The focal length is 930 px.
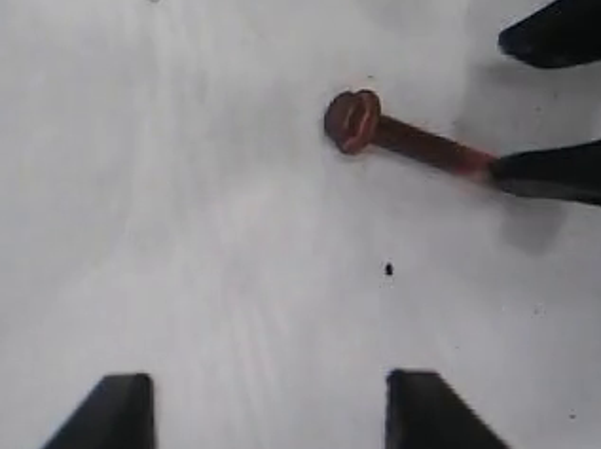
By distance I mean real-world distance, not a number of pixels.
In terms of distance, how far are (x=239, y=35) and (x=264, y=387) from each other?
0.104 metres

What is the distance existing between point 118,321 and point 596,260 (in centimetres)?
17.1

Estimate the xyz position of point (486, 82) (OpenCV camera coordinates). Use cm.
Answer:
(6.2, -4.8, 31.6)

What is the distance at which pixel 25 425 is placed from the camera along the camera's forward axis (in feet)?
0.795

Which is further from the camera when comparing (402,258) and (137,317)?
(402,258)

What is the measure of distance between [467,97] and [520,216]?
0.044 m

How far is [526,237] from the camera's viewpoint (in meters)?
0.319

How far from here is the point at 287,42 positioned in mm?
284

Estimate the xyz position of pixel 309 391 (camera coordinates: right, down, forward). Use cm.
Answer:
(0.3, 4.9, 27.9)

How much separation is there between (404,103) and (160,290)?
0.101 m

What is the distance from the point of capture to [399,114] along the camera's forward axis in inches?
11.81

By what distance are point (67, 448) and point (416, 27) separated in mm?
236

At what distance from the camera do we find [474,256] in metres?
0.309

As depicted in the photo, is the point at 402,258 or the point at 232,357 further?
the point at 402,258

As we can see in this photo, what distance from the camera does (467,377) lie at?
0.304 metres

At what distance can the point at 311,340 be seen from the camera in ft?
0.920

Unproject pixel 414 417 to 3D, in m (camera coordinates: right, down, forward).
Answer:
(0.012, 0.021, 0.103)

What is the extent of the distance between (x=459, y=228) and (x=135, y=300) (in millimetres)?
111

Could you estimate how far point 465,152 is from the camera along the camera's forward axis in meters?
0.301

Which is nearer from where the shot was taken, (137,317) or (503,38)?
(137,317)

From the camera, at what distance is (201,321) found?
266mm

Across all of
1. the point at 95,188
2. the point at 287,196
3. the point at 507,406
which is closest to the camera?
the point at 95,188

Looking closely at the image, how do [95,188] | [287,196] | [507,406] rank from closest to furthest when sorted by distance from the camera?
[95,188] < [287,196] < [507,406]
